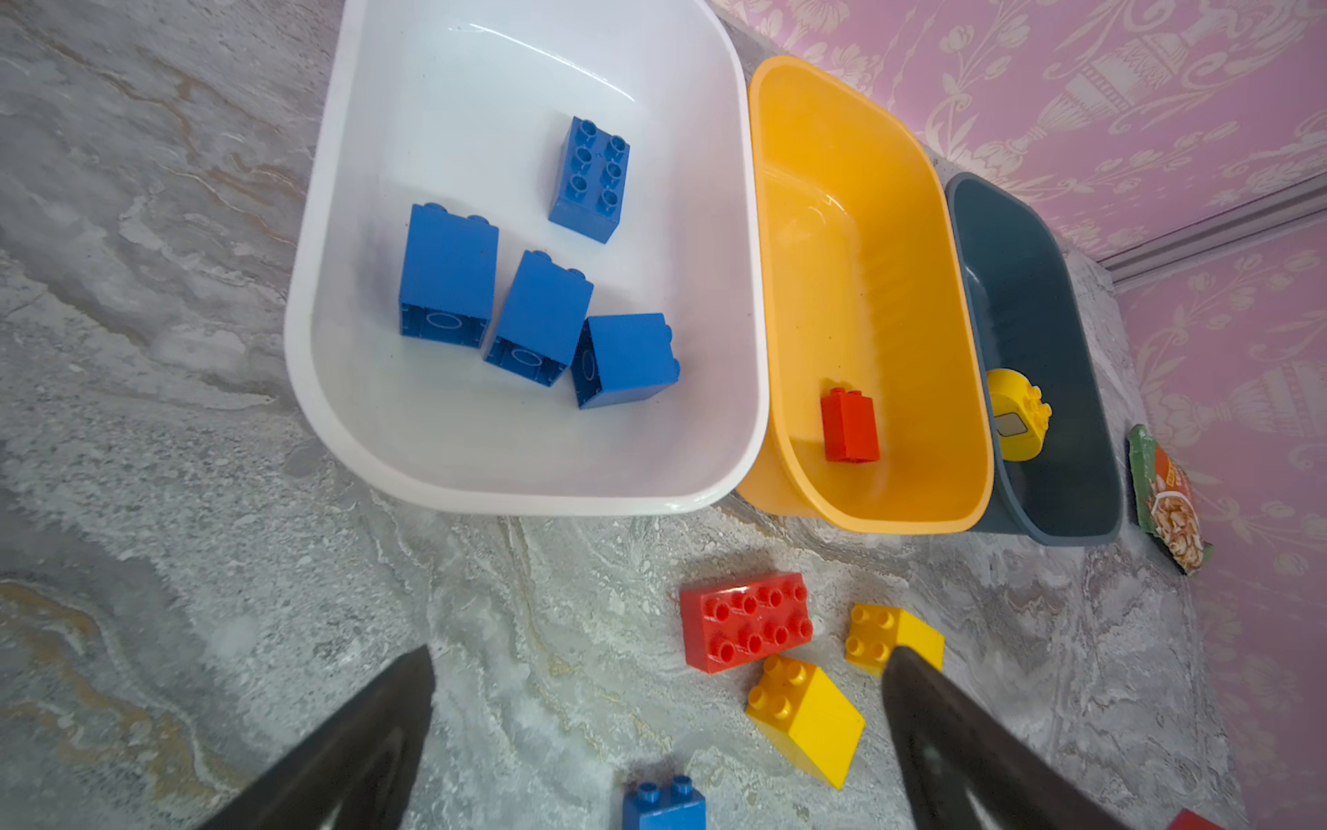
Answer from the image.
> how wide the blue lego at (591, 182) is? Answer in a sentence.
The width of the blue lego at (591, 182) is 3.2 centimeters.
> What is the maximum extent of the blue lego at (591, 182)? Answer in a sentence.
The estimated length of the blue lego at (591, 182) is 5.1 centimeters.
> the depth at the yellow brick at (799, 707)? Answer in a sentence.
In camera coordinates, the yellow brick at (799, 707) has a depth of 21.0 centimeters.
> Which has the larger depth value, the small blue brick at (546, 306) or the blue lego at (591, 182)? Answer in a sentence.
Depth comparison of the small blue brick at (546, 306) and the blue lego at (591, 182): the farther is the blue lego.
